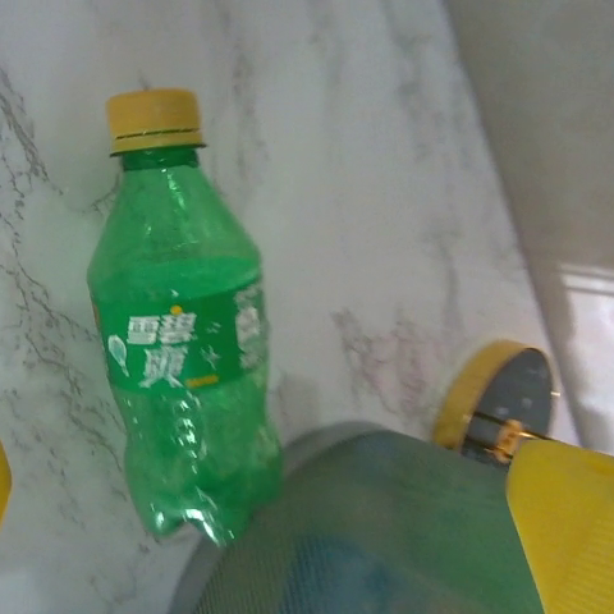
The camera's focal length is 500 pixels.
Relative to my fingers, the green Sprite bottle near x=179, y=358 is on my left.
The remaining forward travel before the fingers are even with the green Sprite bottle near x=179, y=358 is 60 millimeters.
